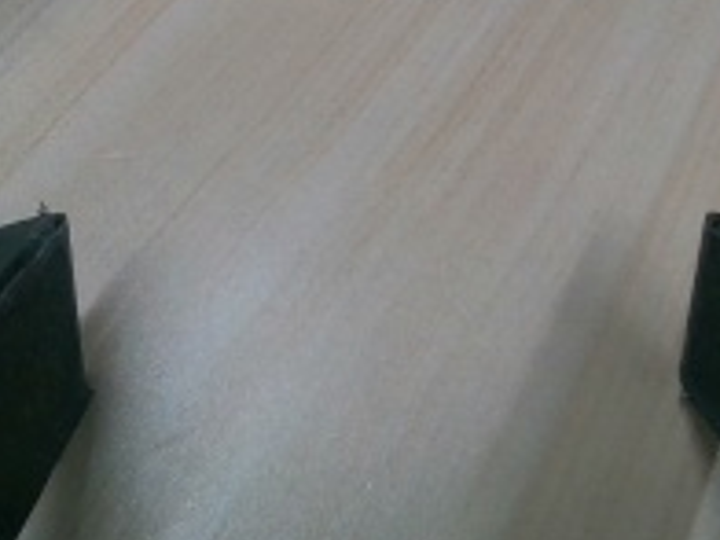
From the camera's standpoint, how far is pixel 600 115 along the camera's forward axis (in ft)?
0.545

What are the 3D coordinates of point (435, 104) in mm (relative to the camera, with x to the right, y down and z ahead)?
(15, -35, 166)

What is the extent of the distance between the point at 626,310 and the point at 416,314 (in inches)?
1.48

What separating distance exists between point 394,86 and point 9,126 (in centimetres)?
8.2

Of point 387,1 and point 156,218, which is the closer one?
point 156,218

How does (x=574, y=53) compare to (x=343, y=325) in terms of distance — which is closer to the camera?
(x=343, y=325)

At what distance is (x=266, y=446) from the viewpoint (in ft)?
0.438

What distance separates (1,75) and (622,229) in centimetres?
13.3

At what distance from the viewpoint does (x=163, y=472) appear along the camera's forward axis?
131mm

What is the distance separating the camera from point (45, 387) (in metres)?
0.091

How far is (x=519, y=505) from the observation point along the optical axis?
0.131 meters

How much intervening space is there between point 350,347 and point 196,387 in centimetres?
2.8

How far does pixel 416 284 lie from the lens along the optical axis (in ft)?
0.484

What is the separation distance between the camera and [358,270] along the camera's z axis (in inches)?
5.84

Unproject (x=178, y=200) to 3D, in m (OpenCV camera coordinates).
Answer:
(-0.036, -0.014, 0.154)

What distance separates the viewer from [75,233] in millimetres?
148

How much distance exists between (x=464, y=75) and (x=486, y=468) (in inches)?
3.24

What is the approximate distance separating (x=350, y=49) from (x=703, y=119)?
75 mm

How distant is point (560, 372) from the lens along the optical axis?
0.464 ft

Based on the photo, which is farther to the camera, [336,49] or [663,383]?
[336,49]

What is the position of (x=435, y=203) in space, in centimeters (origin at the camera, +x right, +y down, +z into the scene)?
(1.4, -1.3, 15.5)
